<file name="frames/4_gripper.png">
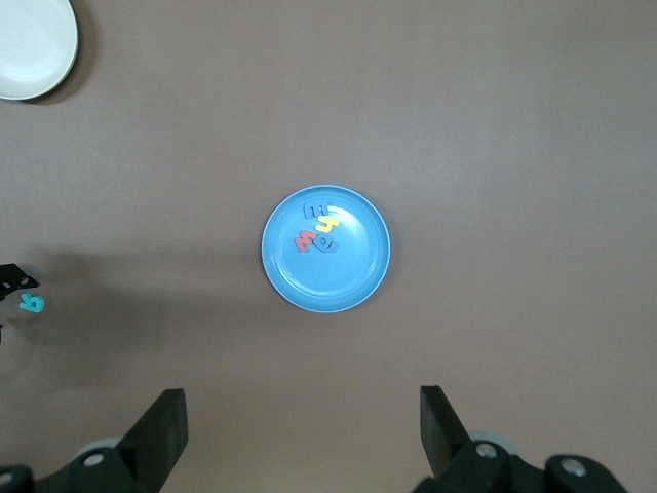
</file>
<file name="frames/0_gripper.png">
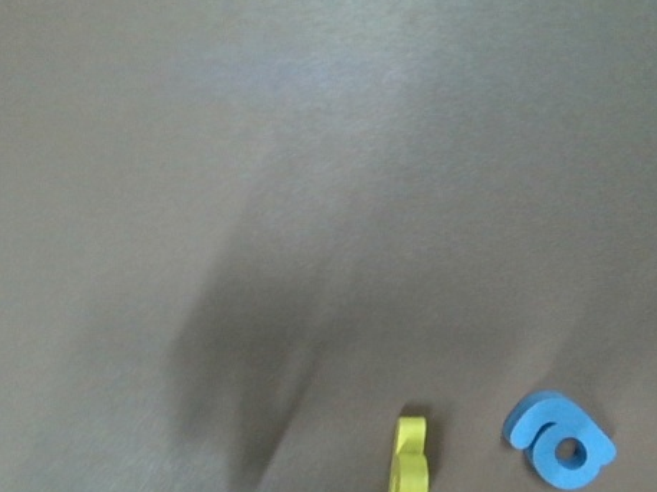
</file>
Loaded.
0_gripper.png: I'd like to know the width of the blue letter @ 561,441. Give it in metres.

about 0.024 meters

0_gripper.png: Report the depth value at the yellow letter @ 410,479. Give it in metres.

about 0.158 meters

